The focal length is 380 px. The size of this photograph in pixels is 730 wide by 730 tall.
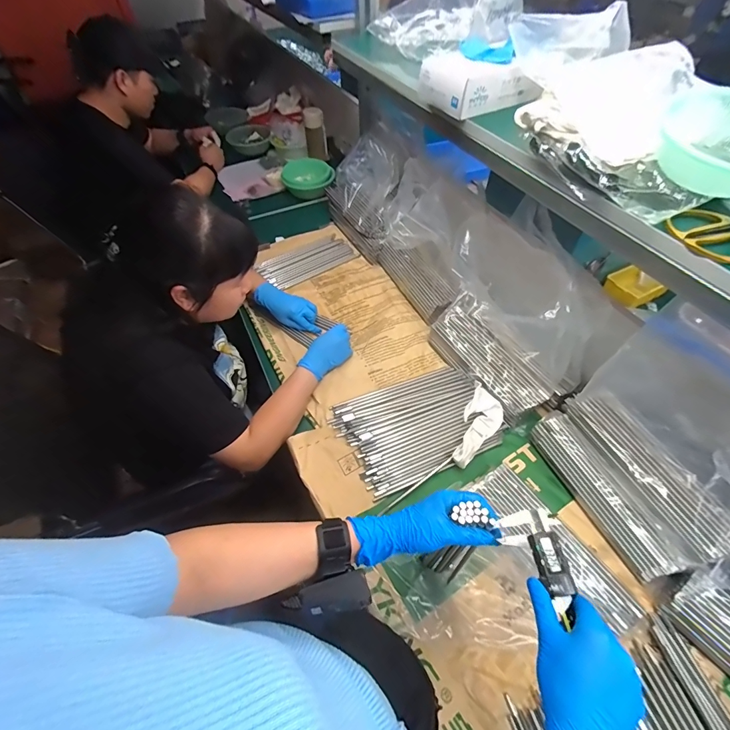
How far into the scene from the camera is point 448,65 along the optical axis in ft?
2.05

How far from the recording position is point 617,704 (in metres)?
0.29

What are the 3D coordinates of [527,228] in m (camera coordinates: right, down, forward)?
(0.312, -0.262, 0.720)

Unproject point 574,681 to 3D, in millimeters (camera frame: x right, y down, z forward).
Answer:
(167, 253, 300)

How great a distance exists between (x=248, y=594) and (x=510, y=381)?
23.81 inches

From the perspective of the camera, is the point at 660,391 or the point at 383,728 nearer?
the point at 383,728

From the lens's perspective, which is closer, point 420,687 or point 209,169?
point 420,687

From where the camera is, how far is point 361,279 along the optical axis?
3.479ft

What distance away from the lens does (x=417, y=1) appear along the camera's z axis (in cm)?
92.8

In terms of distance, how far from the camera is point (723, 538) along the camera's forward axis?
21.08 inches

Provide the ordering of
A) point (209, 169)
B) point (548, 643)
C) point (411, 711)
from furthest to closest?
point (209, 169)
point (411, 711)
point (548, 643)

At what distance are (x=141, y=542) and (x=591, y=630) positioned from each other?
38.3 cm

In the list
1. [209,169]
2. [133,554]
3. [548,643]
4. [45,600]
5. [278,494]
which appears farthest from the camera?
[209,169]

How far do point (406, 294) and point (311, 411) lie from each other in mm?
421

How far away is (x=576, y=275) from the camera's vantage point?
637 millimetres

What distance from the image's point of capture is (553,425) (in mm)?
717

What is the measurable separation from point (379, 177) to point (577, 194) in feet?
2.44

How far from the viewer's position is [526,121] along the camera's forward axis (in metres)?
0.54

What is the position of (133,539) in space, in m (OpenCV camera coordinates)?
(-0.192, 0.144, 0.311)

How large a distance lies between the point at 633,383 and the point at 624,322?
0.12 m

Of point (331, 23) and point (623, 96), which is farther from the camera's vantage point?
point (331, 23)

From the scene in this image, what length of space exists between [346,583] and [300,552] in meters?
0.06

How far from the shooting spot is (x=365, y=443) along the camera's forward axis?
2.435 feet
